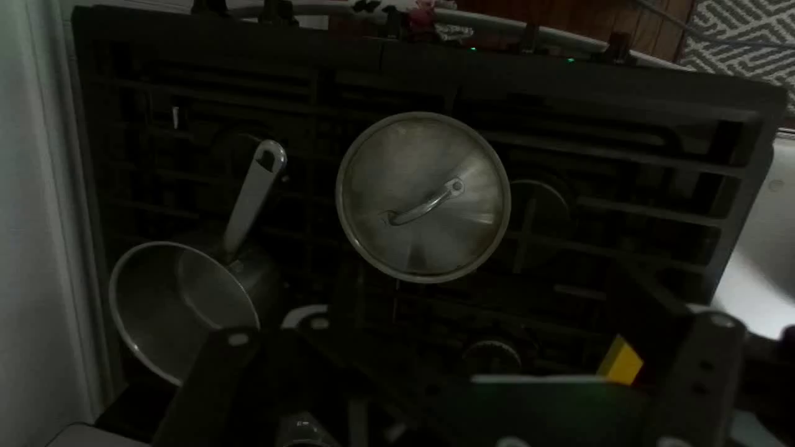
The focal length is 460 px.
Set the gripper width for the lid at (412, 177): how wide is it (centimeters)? 19.2 centimetres
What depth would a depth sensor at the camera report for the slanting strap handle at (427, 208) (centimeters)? 46.9 centimetres
